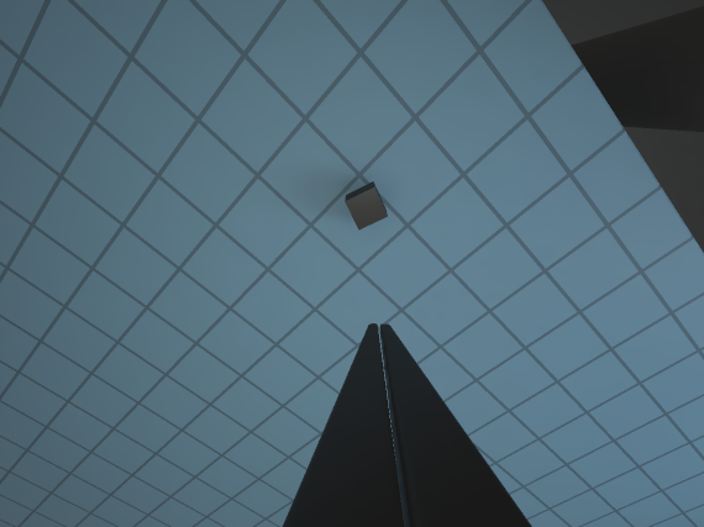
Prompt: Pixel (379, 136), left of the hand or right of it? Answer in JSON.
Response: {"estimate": "right"}

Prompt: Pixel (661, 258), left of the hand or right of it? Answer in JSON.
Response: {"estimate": "right"}

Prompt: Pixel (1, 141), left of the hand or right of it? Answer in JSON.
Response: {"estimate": "left"}

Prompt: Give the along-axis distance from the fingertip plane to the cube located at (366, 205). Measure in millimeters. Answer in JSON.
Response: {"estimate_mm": 171}

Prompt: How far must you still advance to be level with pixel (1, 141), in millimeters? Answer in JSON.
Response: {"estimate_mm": 202}

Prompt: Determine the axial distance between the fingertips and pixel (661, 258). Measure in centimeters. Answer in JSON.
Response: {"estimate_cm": 18.9}

